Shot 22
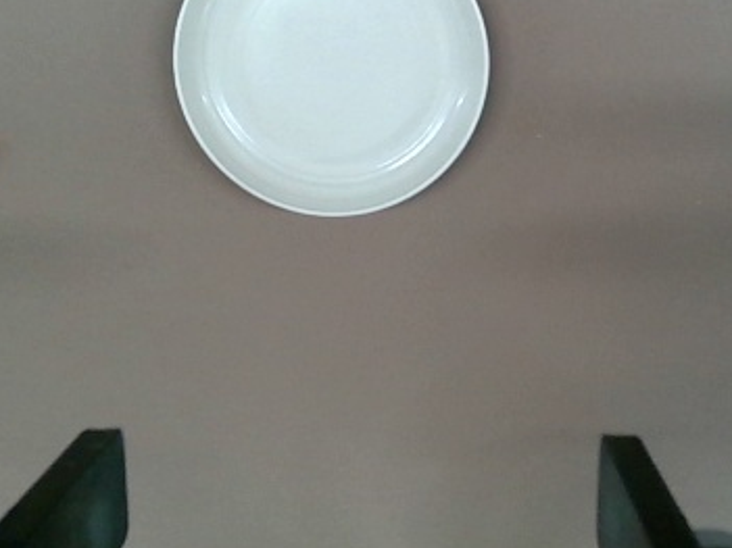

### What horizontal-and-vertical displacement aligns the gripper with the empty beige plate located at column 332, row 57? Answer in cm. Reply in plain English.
Before approaching the empty beige plate located at column 332, row 57, the arm must first move 4 centimetres to the left and 8 centimetres up.

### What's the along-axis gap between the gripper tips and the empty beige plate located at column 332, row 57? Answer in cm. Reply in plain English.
The approach depth from the fingertips to the empty beige plate located at column 332, row 57 is about 38 centimetres.

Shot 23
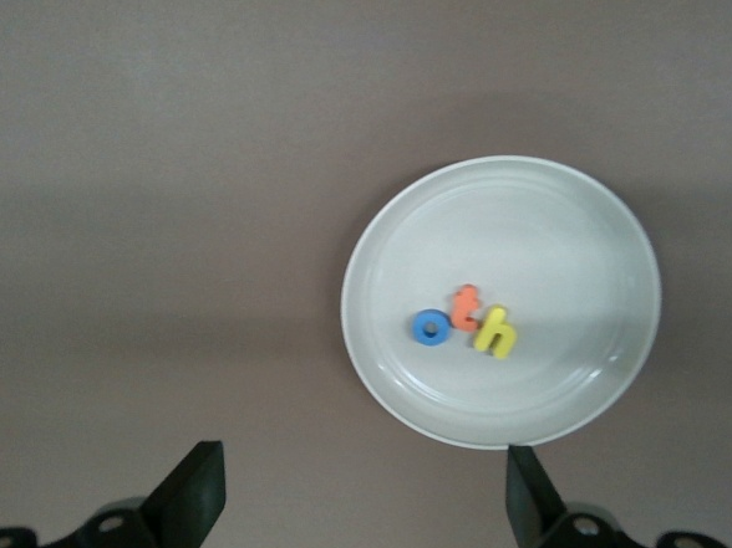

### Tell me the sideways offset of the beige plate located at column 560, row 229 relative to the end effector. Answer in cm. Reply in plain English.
Compared with the fingertips, the beige plate located at column 560, row 229 sits off to the side by 11 centimetres to the right.

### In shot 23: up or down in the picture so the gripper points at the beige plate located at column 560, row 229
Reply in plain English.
To face the beige plate located at column 560, row 229 head-on, the arm should shift in its camera frame up.

